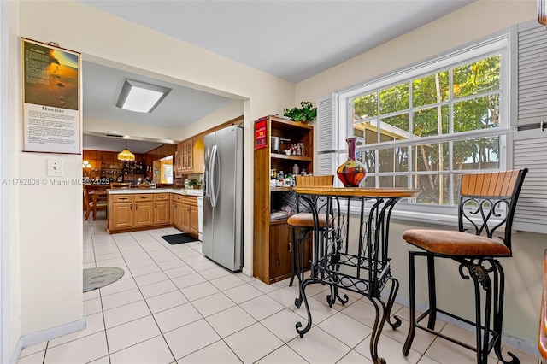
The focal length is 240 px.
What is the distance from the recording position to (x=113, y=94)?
382cm

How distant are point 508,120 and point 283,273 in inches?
97.5

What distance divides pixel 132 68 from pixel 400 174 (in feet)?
9.06

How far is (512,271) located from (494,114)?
119cm

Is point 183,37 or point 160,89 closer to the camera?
point 183,37

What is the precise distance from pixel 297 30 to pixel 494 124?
184cm

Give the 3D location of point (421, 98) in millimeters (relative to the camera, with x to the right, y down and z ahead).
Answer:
(1437, -807, 2312)

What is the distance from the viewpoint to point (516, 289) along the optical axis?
168 centimetres

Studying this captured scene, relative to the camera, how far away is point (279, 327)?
188 cm

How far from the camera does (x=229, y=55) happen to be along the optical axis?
2703 millimetres

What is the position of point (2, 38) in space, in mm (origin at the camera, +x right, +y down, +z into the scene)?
(-1587, -840, 1400)

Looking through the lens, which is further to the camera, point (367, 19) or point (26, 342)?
point (367, 19)

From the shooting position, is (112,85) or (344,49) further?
(112,85)

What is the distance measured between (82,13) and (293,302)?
3.07 metres

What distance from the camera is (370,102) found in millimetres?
2740

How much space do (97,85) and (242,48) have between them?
2428 mm

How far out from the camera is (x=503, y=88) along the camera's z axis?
1.82 metres

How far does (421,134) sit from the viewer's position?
2.28m

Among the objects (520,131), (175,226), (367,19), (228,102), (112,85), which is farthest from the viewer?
(175,226)

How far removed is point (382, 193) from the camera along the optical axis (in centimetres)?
135

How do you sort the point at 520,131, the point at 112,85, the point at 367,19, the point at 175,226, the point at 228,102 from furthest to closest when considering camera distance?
1. the point at 175,226
2. the point at 228,102
3. the point at 112,85
4. the point at 367,19
5. the point at 520,131

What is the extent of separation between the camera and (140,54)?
2.19 metres

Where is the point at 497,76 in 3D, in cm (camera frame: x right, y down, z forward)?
(178, -84, 189)
